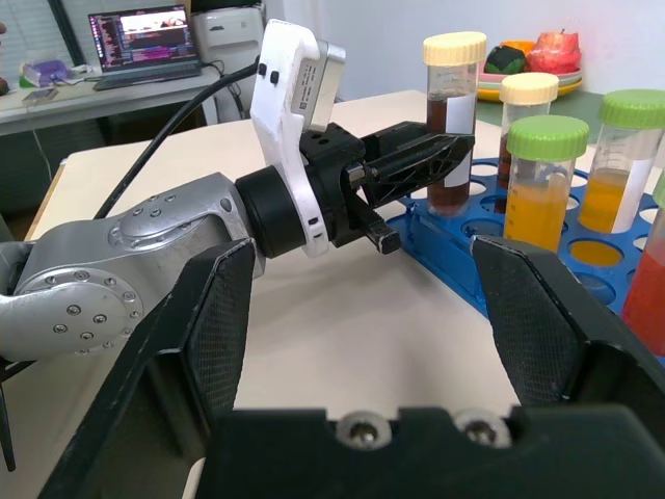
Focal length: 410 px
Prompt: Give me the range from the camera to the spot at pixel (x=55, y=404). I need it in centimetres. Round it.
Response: 22 centimetres

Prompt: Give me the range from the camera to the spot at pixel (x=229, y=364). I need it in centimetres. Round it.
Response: 8 centimetres

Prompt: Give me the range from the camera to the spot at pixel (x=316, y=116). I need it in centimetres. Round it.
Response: 20 centimetres

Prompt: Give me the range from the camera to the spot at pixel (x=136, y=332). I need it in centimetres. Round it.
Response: 7 centimetres

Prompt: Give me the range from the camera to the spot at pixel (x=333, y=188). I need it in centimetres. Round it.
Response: 21 centimetres

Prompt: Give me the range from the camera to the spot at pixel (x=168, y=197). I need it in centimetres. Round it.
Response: 20 centimetres

